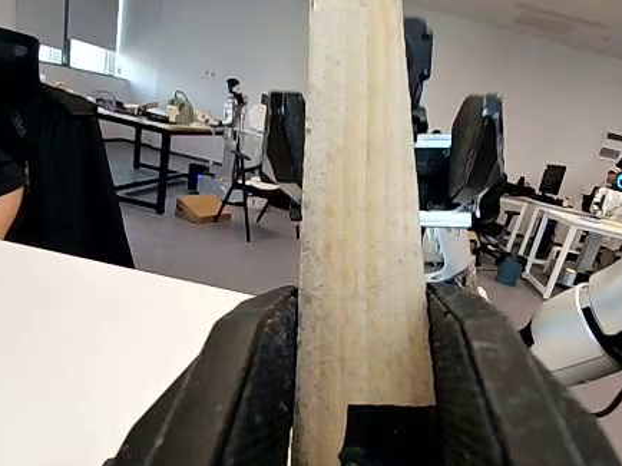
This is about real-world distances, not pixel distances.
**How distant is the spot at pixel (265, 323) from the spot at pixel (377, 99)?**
2.7 in

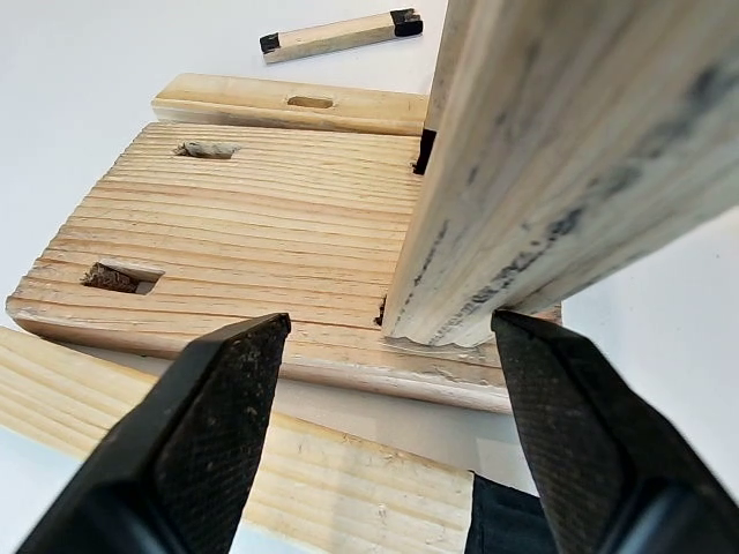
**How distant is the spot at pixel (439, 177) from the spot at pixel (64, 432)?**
6.3 in

